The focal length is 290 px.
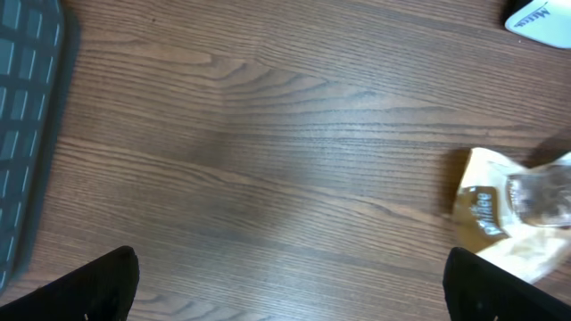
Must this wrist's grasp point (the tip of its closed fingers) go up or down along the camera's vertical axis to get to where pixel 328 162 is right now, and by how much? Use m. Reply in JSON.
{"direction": "up", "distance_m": 0.033}

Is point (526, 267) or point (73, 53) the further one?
point (526, 267)

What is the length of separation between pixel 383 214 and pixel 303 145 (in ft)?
0.403

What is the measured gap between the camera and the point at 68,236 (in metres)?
0.335

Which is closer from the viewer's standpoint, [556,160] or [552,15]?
[552,15]

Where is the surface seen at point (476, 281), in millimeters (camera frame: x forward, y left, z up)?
(73, -48, -31)

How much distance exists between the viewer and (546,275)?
347 mm

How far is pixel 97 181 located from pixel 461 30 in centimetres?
44.6

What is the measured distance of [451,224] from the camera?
13.40 inches

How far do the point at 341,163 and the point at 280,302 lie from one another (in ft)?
0.594

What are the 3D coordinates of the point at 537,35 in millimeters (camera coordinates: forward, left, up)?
(309, -270, 136)

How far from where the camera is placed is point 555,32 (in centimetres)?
29.2

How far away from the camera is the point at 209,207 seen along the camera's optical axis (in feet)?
1.095

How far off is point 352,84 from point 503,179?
203 millimetres

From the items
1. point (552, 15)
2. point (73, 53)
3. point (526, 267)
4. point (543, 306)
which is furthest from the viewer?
point (526, 267)

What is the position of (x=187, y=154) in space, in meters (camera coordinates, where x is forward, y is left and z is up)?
(0.328, 0.112, 0.008)

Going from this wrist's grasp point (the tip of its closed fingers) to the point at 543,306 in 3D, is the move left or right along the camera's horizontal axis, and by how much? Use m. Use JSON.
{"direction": "right", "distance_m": 0.052}

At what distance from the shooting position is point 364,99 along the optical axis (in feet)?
1.069

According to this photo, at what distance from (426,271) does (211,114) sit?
0.313 metres

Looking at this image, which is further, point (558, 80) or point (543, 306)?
point (558, 80)

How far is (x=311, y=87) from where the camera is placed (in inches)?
12.76

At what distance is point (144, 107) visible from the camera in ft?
1.061

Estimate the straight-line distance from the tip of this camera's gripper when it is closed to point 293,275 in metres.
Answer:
0.266

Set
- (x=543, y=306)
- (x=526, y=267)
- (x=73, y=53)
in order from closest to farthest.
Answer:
(x=543, y=306) → (x=73, y=53) → (x=526, y=267)

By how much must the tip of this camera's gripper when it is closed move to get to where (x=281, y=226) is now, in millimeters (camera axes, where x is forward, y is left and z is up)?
(241, 5, -41)

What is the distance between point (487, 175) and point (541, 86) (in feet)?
0.394

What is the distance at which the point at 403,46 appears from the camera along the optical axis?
322 millimetres
